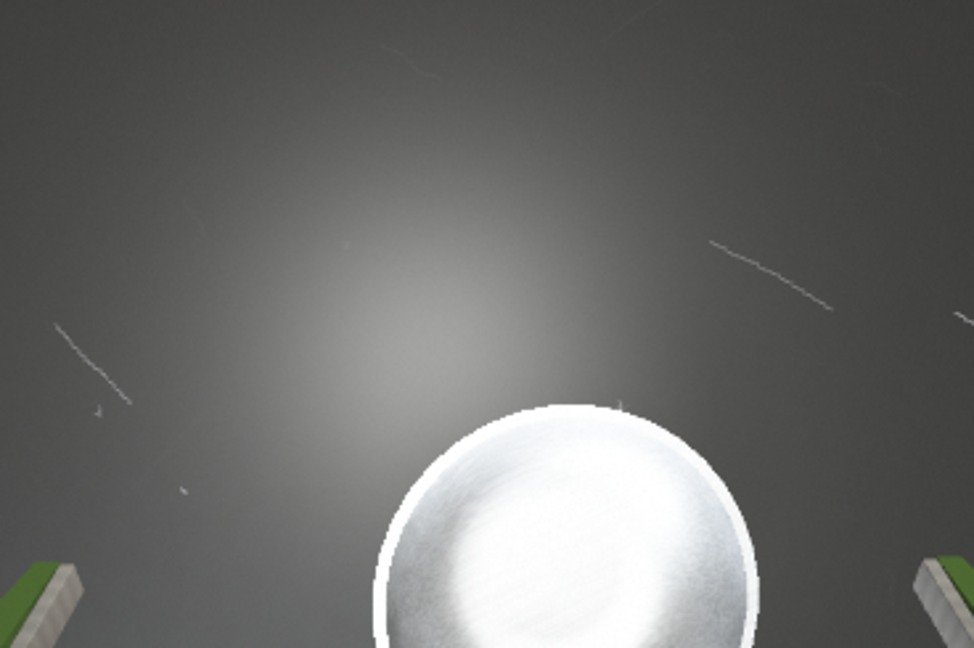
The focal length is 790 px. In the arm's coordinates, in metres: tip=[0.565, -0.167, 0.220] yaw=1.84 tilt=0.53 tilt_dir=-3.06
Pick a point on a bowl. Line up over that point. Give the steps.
Bowl: pixel (565, 601)
Spot straight below the gripper: (446, 421)
Gap right in the image ≈ 0.034 m
Gap up in the image ≈ -0.053 m
Image right, in the arm's axes = (cos(yaw), sin(yaw)) = (cos(1.84), sin(1.84)) = (-0.266, 0.964)
Image up, in the arm's axes = (-sin(yaw), cos(yaw)) = (-0.964, -0.266)
Move = gap right * image right + gap up * image up = 0.034 * (-0.266, 0.964) + (-0.053) * (-0.964, -0.266) = (0.042, 0.047) m
New position = tip + move = (0.565, -0.167) + (0.042, 0.047) = (0.607, -0.120) m
Length of the move = sqrt(0.042^2 + 0.047^2) = 0.063 m
Lined up before the move (within 0.02 m)? 0.063 >= 0.02, so no
